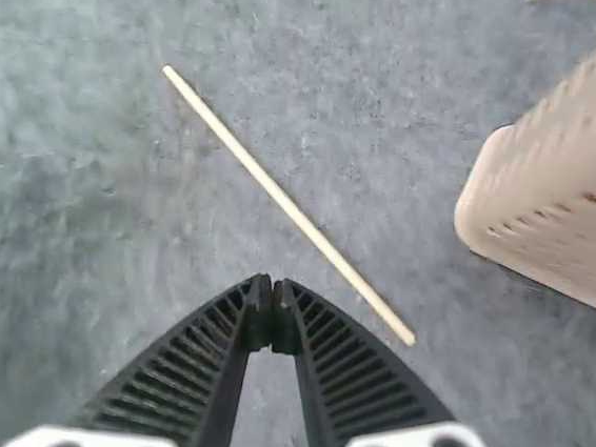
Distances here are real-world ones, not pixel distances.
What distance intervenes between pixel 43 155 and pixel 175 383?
0.692 feet

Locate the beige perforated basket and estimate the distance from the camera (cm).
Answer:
(564,203), 14.6 cm

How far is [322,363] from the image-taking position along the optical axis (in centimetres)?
10.0

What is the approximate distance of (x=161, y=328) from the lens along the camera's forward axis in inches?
9.58

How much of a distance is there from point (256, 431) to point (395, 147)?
6.32 inches

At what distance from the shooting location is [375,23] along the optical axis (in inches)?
10.37

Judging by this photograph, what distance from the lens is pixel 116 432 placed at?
7.9 cm

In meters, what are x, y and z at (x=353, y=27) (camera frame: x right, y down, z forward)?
(0.031, -0.110, 0.263)

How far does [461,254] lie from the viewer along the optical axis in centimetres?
24.3

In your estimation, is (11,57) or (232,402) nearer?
(232,402)

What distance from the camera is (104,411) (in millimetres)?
83

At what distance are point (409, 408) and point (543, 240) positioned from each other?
0.426 feet

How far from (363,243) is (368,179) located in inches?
1.35

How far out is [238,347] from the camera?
0.110m

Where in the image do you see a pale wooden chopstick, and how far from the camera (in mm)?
(285, 203), 250 mm

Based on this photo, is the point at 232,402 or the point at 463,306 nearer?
the point at 232,402

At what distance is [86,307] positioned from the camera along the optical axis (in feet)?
0.806

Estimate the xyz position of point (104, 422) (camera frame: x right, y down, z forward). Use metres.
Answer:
(-0.032, 0.033, 0.082)

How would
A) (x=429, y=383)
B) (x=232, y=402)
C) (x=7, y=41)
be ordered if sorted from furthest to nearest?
(x=7, y=41), (x=429, y=383), (x=232, y=402)
